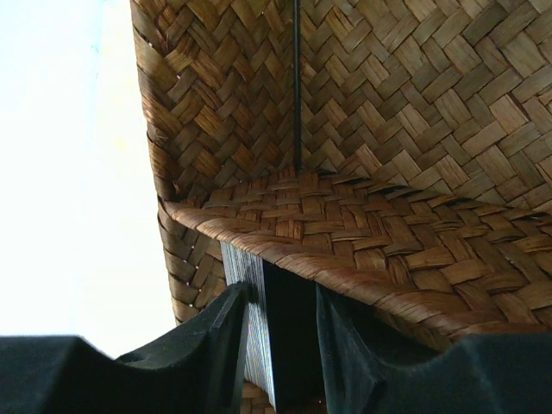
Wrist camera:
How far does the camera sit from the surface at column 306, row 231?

The surface at column 306, row 231 appears at a camera distance of 4.4 inches.

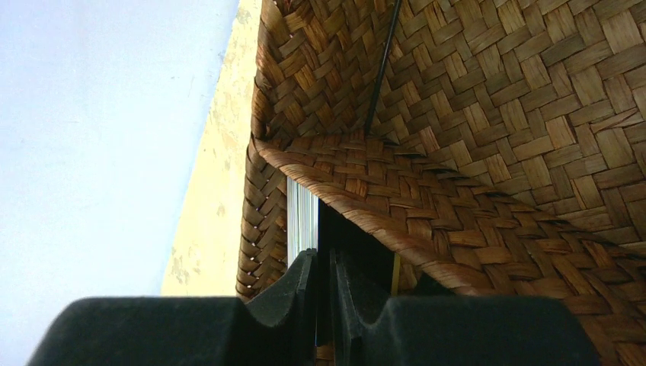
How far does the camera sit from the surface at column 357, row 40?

The surface at column 357, row 40 appears at a camera distance of 5.8 inches.

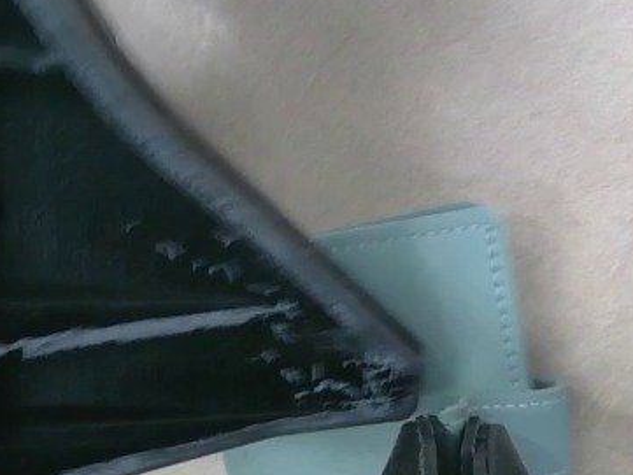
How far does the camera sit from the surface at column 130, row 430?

The surface at column 130, row 430 appears at a camera distance of 5.1 inches.

